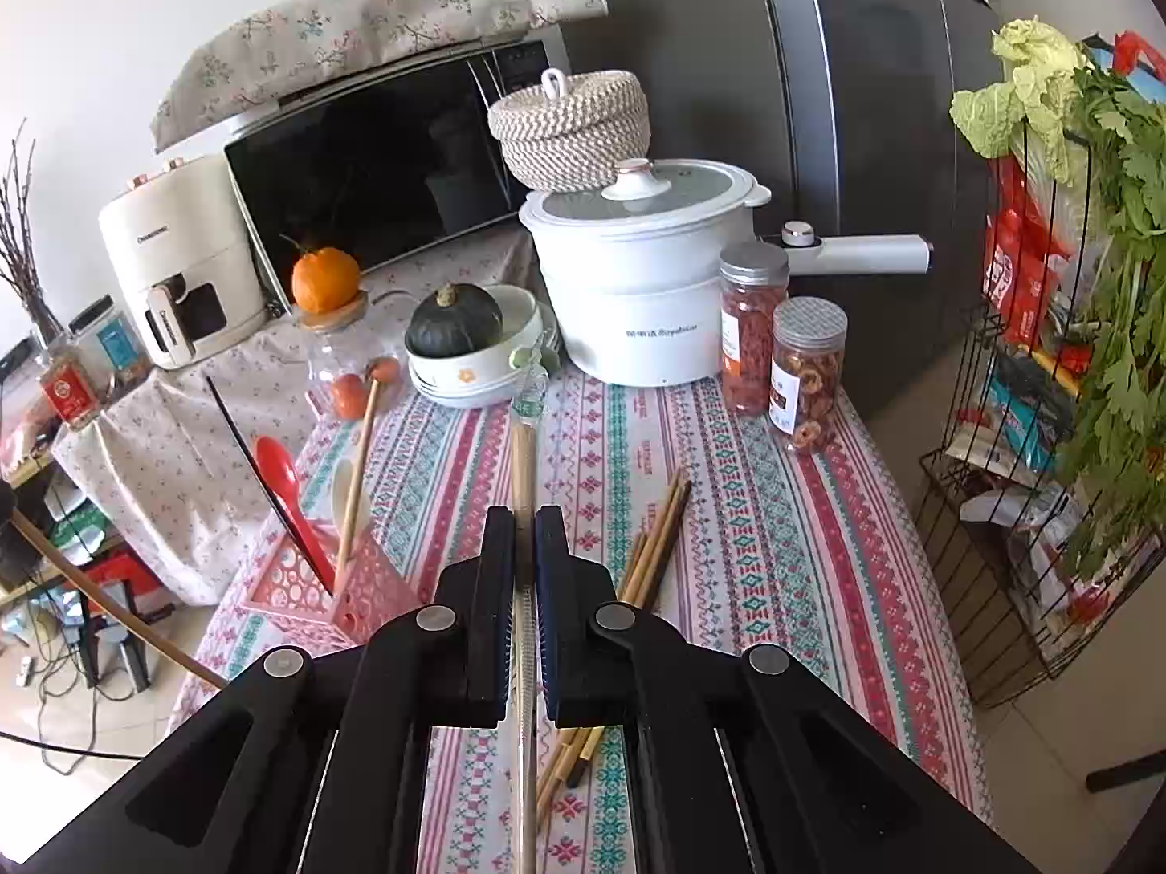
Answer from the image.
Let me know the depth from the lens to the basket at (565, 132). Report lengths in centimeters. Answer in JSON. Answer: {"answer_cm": 41.8}
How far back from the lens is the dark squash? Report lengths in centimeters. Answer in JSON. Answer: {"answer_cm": 49.2}
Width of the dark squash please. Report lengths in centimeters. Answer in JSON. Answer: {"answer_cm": 9.6}
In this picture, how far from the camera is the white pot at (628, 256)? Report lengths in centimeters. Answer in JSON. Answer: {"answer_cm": 38.4}
